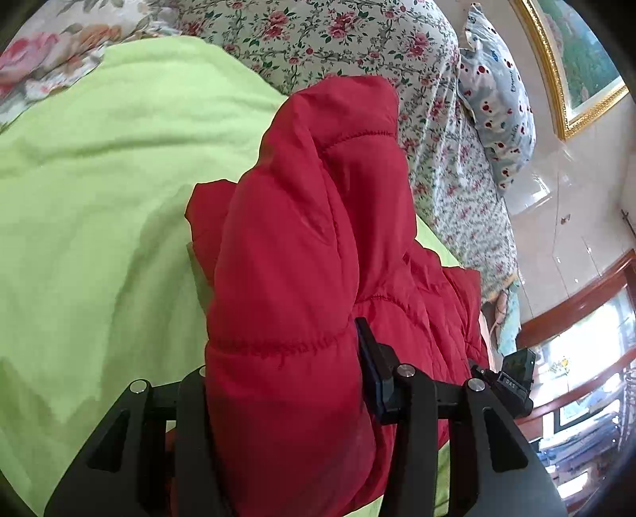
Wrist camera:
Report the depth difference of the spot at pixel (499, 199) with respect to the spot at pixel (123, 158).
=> 0.512m
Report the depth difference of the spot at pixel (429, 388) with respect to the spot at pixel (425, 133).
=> -0.369m
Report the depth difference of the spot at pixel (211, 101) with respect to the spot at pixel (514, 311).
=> -0.967m
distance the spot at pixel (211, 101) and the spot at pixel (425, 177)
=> 0.504m
